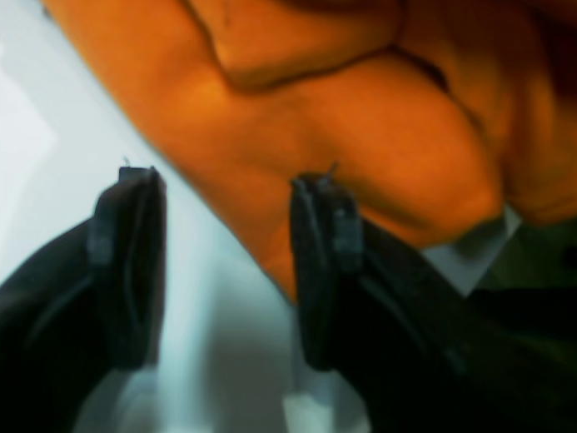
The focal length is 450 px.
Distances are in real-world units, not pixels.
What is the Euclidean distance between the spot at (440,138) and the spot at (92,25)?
9.1 cm
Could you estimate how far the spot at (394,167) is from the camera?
11.7 cm
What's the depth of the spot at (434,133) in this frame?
12.1 cm
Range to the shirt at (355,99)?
11.7 cm
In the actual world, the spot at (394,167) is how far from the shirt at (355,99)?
2.0 cm
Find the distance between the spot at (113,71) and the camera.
10.9 cm
